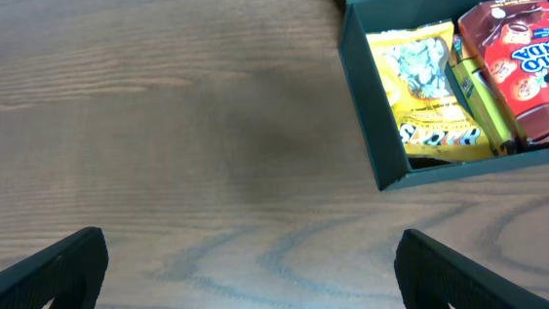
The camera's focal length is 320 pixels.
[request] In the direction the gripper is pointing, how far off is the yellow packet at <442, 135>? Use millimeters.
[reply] Estimated 203 mm.
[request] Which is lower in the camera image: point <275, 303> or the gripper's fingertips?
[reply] In the camera image, point <275, 303> appears lower than the gripper's fingertips.
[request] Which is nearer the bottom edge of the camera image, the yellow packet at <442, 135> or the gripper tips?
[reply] The gripper tips are closer to the bottom edge than the yellow packet at <442, 135>.
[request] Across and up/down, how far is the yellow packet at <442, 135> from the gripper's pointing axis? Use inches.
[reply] Shift 7.4 in right and 2.4 in down.
